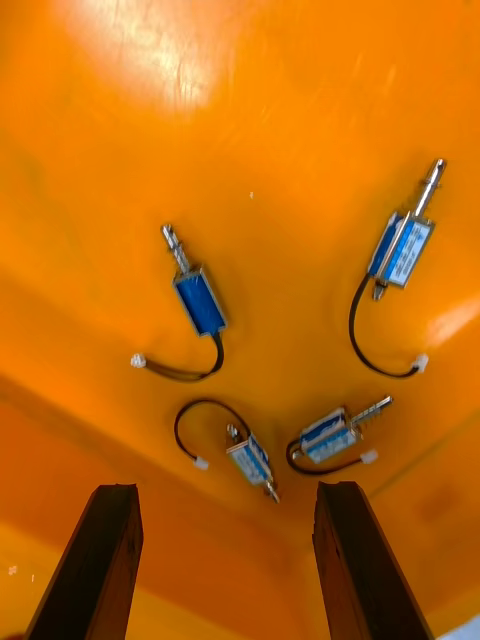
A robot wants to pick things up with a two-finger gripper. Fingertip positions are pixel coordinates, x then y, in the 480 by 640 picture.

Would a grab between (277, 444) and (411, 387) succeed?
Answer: Yes

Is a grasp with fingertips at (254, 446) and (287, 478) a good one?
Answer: No

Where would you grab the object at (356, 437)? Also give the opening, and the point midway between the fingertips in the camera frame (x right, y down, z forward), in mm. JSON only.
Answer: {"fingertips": [[299, 388], [378, 445]], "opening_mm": 60, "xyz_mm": [59, 57, 209]}

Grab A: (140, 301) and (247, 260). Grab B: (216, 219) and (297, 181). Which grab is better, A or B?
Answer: A

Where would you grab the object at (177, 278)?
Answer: [[153, 291], [228, 260]]

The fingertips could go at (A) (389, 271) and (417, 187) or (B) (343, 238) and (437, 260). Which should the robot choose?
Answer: B

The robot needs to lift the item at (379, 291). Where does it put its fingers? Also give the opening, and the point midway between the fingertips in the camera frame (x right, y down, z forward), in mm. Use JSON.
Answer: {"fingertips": [[365, 215], [438, 246]], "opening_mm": 37, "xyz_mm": [75, -35, 170]}

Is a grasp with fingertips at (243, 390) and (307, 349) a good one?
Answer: No

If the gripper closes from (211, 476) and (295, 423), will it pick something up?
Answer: No

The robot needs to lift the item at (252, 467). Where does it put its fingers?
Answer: [[214, 460], [277, 432]]

